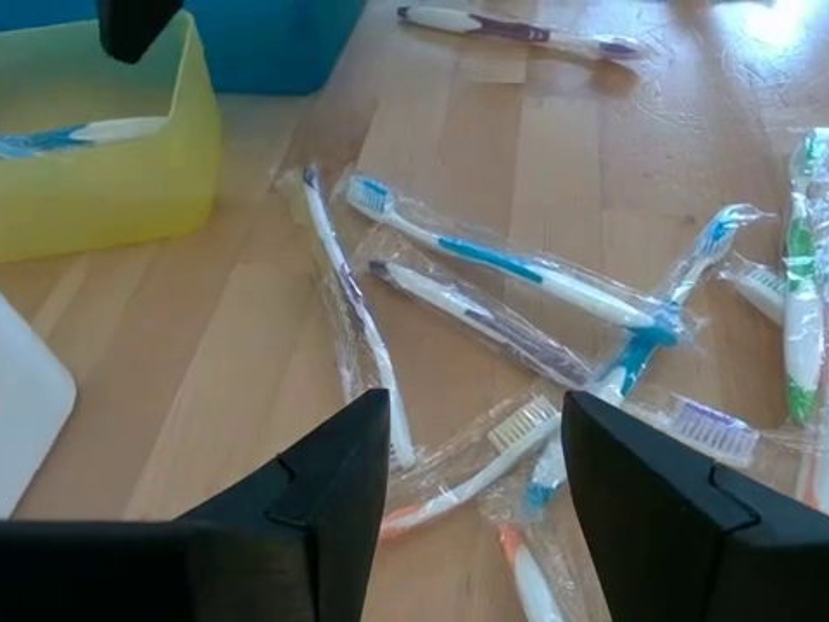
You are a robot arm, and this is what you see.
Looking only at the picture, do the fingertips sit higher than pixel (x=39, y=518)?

yes

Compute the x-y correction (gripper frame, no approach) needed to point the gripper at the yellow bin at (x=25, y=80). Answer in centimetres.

25 to the left, 8 up

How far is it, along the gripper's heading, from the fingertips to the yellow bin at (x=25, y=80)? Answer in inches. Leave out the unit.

10

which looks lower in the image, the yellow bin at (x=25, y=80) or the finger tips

the finger tips

